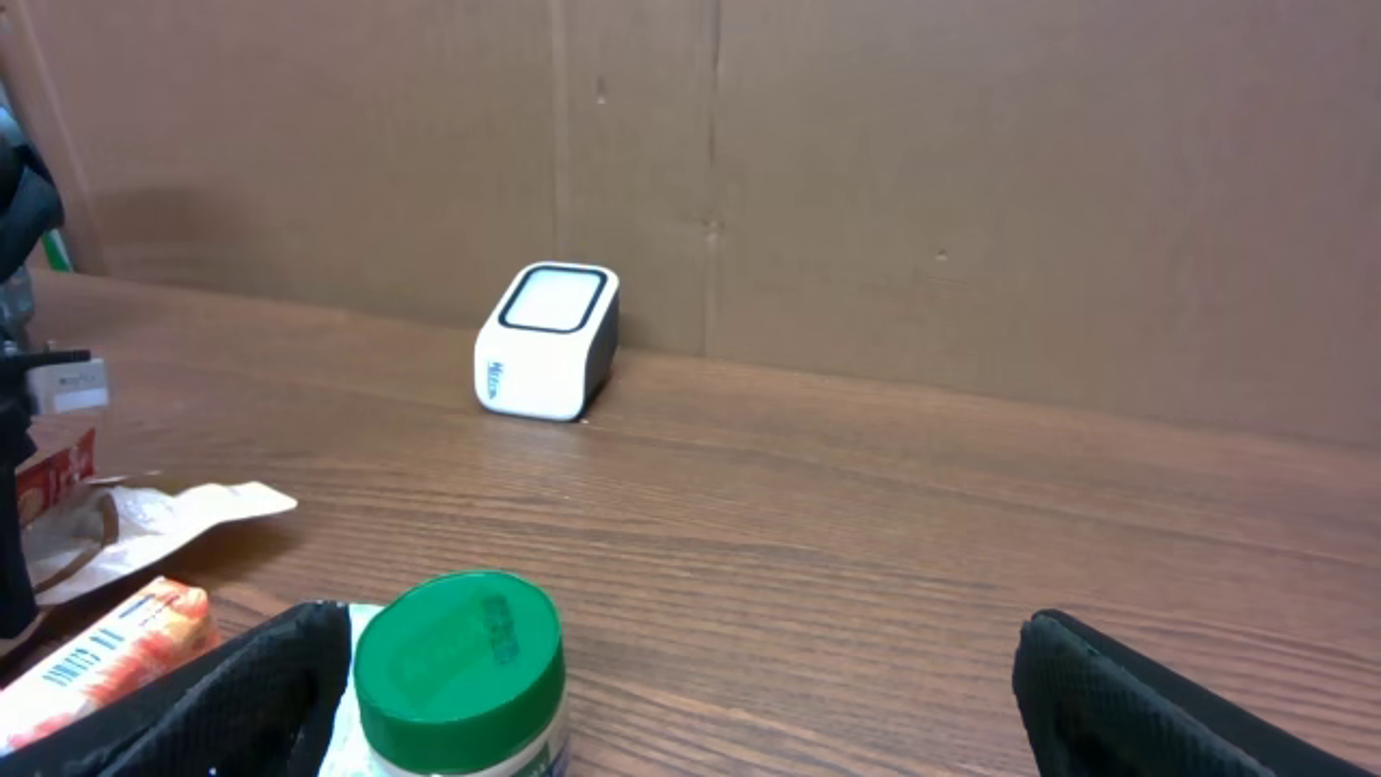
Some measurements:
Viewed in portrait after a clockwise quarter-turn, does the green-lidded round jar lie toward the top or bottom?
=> top
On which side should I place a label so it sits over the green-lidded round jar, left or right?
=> left
